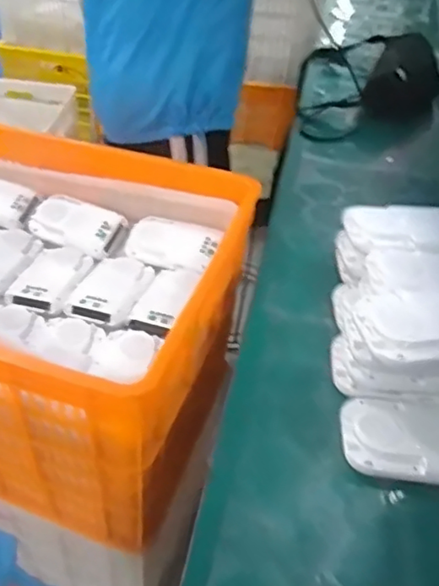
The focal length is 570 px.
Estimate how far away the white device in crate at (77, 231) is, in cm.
97.8
